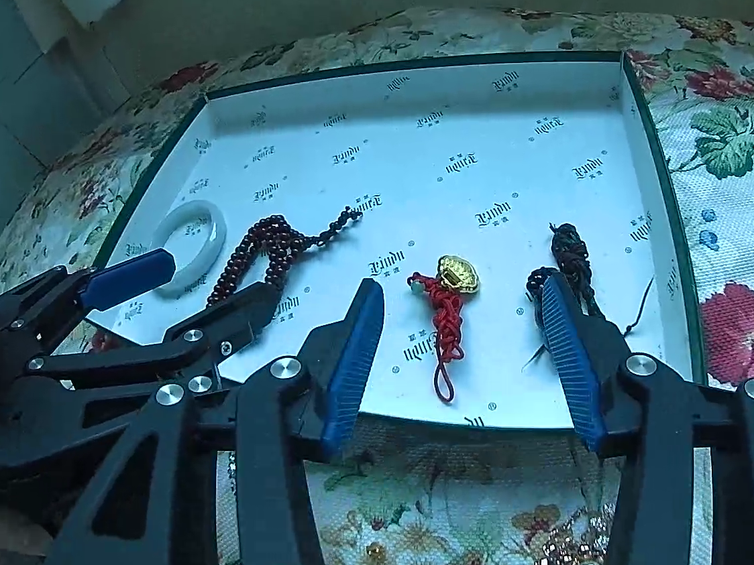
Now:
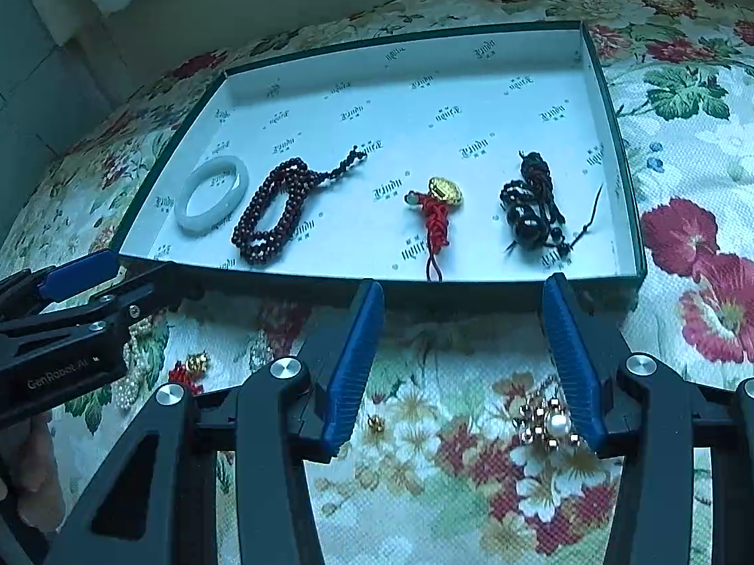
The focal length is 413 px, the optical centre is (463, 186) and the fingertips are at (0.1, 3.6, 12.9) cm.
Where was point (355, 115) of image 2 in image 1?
[349, 158]
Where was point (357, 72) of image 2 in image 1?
[354, 102]
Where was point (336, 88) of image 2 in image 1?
[329, 120]
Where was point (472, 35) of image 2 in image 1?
[491, 65]
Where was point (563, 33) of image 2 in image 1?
[599, 66]
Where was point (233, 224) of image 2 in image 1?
[208, 288]
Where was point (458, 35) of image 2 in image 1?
[474, 63]
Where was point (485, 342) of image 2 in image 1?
[503, 470]
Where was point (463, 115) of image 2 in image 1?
[480, 166]
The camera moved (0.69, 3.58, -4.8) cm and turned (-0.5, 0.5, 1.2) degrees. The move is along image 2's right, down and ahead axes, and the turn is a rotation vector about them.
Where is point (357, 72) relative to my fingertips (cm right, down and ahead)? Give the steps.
Match in image 1: (354, 102)
Lens distortion: too large to triangulate
Depth ≈ 33.2 cm
Right of the camera ≈ -8.9 cm
Down from the camera ≈ -9.6 cm
From the fingertips = (right, down, depth) - fingertips = (-8.9, -9.6, 33.2) - (0.1, 3.6, 12.9) = (-9.0, -13.2, 20.3) cm
If I closed now, would that point be between the fingertips? no
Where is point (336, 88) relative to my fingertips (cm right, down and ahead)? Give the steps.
Match in image 1: (329, 120)
Lens distortion: too large to triangulate
Depth ≈ 33.6 cm
Right of the camera ≈ -10.9 cm
Down from the camera ≈ -8.4 cm
From the fingertips = (right, down, depth) - fingertips = (-10.9, -8.4, 33.6) - (0.1, 3.6, 12.9) = (-11.0, -12.0, 20.7) cm
If I closed now, would that point be between the fingertips? no
